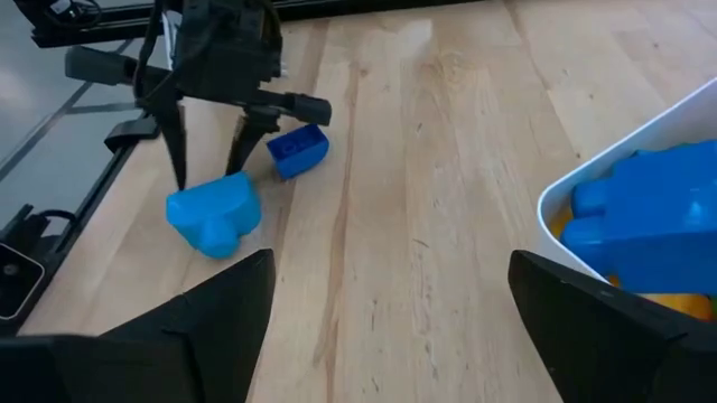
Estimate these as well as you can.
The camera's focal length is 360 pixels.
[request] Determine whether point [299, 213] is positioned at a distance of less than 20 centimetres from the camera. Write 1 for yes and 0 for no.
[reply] 0
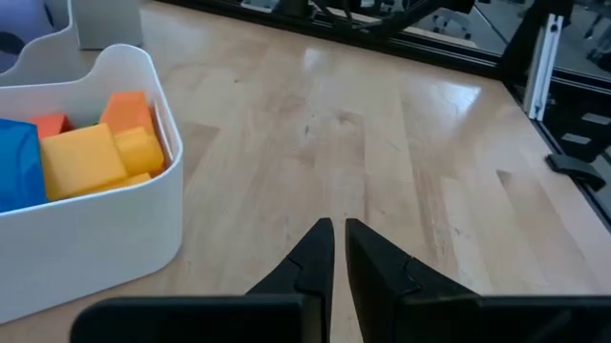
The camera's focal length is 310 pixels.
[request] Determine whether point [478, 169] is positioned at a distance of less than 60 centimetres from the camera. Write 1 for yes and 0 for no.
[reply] 1
